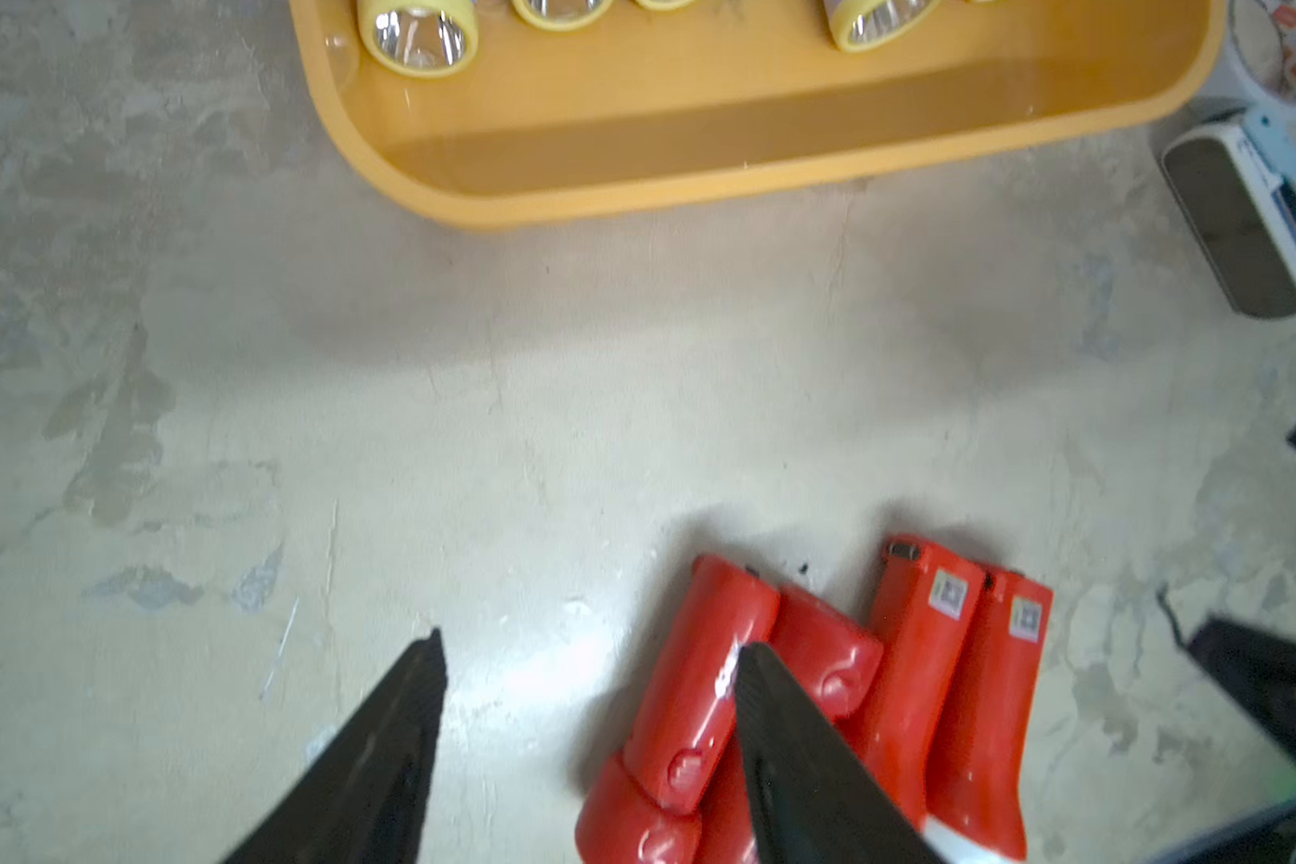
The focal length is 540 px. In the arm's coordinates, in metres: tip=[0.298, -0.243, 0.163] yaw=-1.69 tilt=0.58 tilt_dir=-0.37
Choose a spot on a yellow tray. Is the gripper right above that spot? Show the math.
Yellow tray: at (712, 100)
Spot straight below the gripper: (546, 524)
Gap right in the picture ≈ 0.076 m
Gap up in the picture ≈ 0.181 m
Picture right, in the arm's axes = (cos(yaw), sin(yaw)) = (cos(-1.69), sin(-1.69)) = (-0.119, -0.993)
Picture up, in the arm's axes = (-sin(yaw), cos(yaw)) = (0.993, -0.119)
Move = gap right × picture right + gap up × picture up = 0.076 × (-0.119, -0.993) + 0.181 × (0.993, -0.119) = (0.171, -0.097) m
Goal = tip + move = (0.298, -0.243) + (0.171, -0.097) = (0.469, -0.340) m
Length of the move = √(0.171² + (-0.097)²) = 0.197 m
Lined up (within 0.02 m)? 0.197 ≥ 0.02, so no
